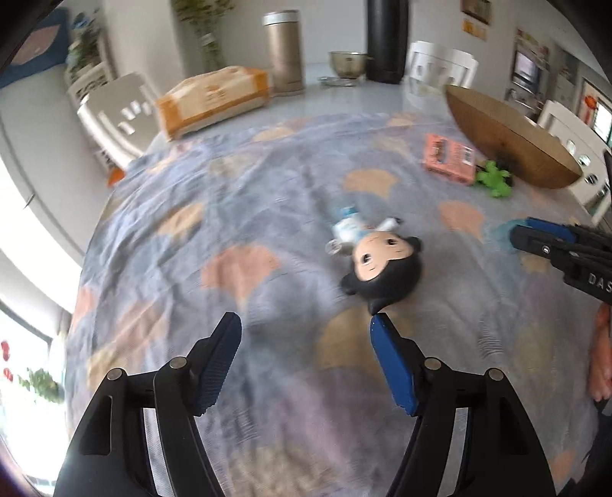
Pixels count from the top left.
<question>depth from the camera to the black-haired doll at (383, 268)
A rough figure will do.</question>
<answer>113 mm</answer>
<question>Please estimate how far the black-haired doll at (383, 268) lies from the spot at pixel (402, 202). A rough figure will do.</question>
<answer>99 mm</answer>
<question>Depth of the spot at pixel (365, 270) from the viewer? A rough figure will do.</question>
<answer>119 mm</answer>
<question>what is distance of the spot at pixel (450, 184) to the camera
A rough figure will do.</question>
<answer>200 mm</answer>
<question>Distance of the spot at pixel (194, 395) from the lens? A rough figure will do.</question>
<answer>61 mm</answer>
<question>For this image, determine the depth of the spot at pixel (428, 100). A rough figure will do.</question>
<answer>401 mm</answer>
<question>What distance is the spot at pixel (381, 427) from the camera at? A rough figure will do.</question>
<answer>89 mm</answer>
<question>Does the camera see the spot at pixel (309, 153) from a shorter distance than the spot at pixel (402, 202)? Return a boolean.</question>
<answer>false</answer>
